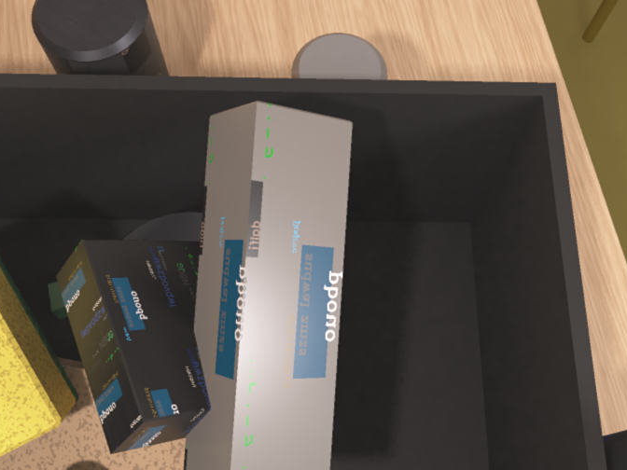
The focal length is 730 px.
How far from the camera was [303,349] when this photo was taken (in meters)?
0.294

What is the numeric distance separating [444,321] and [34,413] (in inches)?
10.26

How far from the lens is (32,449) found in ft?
1.257

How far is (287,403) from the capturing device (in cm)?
29.0

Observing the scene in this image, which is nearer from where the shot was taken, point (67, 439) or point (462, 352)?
point (67, 439)

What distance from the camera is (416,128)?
0.385 m

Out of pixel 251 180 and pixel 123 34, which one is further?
pixel 123 34

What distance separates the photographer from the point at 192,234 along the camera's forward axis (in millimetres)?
421

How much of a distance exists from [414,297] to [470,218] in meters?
0.069

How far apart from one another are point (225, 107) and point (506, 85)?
139mm

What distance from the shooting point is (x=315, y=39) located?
407 millimetres

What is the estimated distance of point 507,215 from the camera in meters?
0.415

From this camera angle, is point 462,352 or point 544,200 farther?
point 462,352

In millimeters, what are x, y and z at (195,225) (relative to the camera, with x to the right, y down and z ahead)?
(-67, -6, 421)

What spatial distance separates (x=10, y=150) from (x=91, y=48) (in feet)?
0.237

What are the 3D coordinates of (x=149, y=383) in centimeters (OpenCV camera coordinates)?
(-6.3, 5.7, 28.3)

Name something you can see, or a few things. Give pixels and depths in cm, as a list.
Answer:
- box [138, 337]: 29.3 cm

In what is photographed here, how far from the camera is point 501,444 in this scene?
1.390 ft
